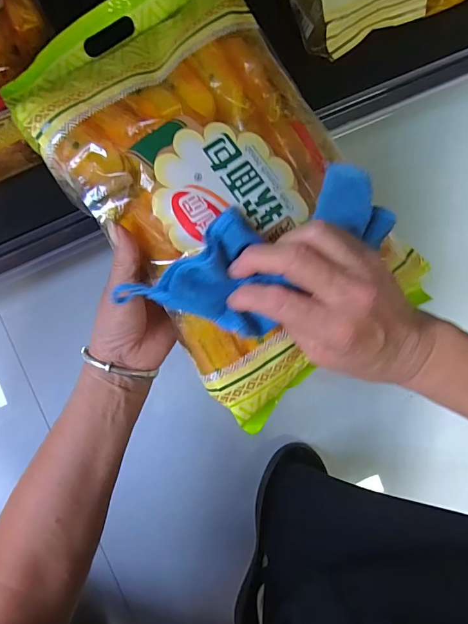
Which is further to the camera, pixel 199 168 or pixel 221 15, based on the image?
pixel 221 15

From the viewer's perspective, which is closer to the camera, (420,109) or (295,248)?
(295,248)

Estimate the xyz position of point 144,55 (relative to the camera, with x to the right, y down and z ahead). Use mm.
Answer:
(-72, -204, 314)

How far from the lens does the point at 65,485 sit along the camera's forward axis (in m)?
0.307

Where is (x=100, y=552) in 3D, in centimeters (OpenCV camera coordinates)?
(-17.8, 32.0, 53.3)

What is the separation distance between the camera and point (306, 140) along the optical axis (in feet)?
1.090

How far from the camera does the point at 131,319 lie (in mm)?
312

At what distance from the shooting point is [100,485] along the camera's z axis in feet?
1.058

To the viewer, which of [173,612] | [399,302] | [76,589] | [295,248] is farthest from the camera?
[173,612]

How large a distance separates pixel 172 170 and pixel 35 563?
0.990ft

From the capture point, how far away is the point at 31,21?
37.9 centimetres

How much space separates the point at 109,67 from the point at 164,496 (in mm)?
515

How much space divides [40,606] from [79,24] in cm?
45.1

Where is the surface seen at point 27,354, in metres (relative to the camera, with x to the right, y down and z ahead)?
(-0.285, 0.058, 0.541)

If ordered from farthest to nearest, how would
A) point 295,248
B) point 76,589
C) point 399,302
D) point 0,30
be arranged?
point 0,30 → point 76,589 → point 399,302 → point 295,248

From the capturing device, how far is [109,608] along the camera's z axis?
1.734ft

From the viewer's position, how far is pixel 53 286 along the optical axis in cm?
52.0

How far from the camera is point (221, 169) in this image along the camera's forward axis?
0.290 m

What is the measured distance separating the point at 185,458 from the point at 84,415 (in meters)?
0.285

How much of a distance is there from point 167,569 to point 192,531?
0.058 meters

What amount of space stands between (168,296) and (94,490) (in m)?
0.171

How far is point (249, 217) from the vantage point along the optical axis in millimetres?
291

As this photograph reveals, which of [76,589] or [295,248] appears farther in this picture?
[76,589]
